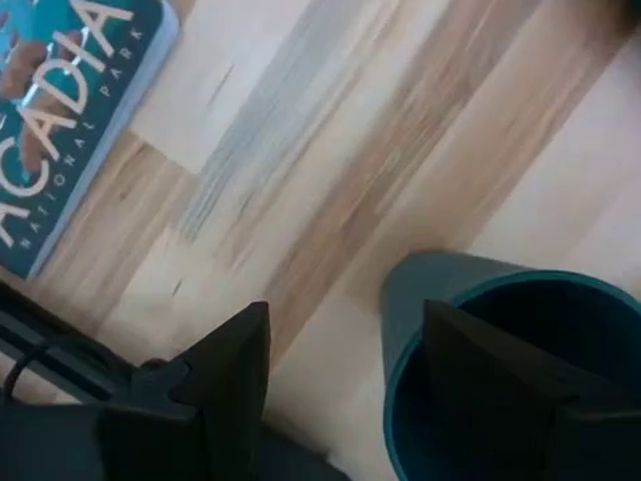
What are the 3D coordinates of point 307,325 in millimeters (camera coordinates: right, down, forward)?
(-7, 45, 231)

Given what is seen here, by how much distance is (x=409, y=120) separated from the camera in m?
0.215

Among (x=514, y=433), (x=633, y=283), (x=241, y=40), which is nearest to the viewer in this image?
(x=514, y=433)

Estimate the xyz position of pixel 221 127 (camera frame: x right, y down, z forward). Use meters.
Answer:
(-0.050, -0.056, 0.214)

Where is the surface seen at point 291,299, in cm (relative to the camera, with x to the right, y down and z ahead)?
(-1.5, 3.1, 22.8)

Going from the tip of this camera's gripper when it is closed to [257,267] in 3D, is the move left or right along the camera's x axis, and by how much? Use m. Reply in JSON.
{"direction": "left", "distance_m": 0.040}

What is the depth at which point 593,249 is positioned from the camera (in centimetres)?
22.7

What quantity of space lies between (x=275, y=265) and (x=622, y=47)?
199 mm

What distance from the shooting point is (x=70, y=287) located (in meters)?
0.225

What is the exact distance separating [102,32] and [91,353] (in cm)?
15.8

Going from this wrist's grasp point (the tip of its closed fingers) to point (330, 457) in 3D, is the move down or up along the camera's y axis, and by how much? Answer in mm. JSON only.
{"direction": "down", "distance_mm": 103}

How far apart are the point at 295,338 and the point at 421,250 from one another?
0.081 meters

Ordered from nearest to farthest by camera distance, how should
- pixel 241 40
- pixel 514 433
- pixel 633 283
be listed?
pixel 514 433, pixel 241 40, pixel 633 283

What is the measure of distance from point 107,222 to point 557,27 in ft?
0.795

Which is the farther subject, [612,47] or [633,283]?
[633,283]

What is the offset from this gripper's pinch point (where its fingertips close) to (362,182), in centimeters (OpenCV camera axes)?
(1.5, -4.9, 11.0)

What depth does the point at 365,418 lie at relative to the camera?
0.789 feet

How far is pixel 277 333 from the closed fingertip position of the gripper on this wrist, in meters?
0.129

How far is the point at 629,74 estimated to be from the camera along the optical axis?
21.3cm

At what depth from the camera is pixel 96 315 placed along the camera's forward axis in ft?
0.746

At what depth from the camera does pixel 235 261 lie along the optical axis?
224 millimetres

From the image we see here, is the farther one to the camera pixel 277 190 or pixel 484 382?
pixel 277 190

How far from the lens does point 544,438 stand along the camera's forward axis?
2.42 inches

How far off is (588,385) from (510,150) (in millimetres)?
177

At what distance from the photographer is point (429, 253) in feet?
0.718

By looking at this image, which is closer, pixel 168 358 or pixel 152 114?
pixel 152 114

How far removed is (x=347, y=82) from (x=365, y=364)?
0.146 m
